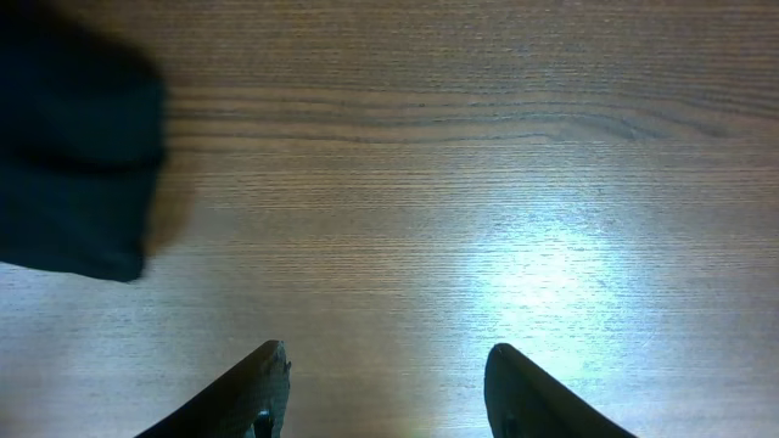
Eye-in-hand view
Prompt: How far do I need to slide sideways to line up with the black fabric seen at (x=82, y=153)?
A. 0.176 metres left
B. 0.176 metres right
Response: A.

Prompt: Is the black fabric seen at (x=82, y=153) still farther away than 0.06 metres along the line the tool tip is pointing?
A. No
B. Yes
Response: B.

